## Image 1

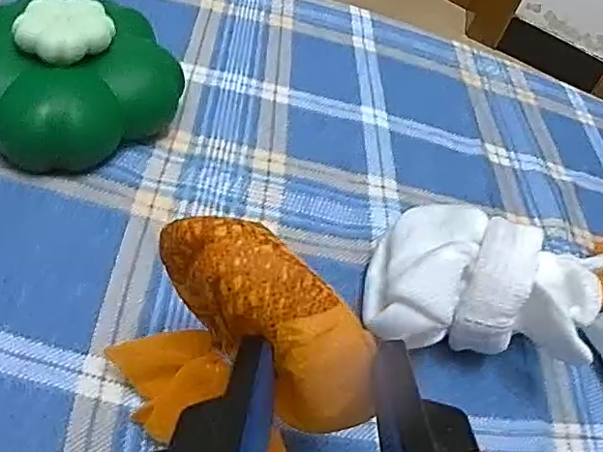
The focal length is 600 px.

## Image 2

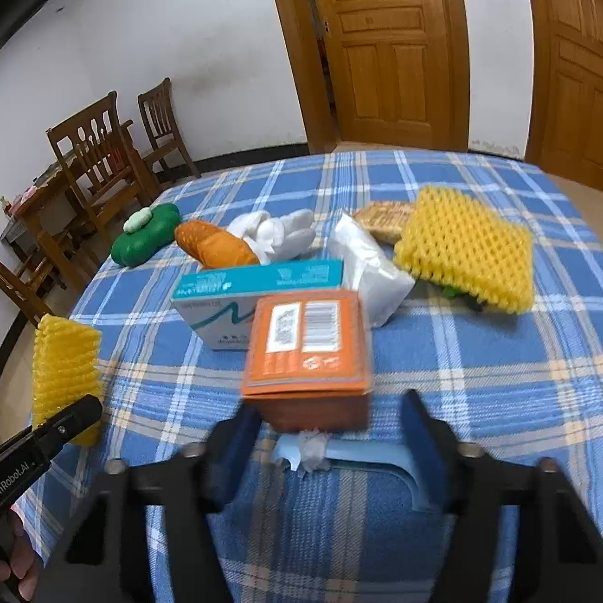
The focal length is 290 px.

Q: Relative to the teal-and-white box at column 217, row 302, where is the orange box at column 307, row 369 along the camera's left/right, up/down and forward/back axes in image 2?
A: right 4.6 centimeters / down 2.5 centimeters / back 3.4 centimeters
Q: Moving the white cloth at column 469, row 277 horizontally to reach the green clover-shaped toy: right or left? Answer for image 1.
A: left
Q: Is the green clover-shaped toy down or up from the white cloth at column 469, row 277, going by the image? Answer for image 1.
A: up
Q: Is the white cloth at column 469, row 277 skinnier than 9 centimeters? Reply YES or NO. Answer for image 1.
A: YES
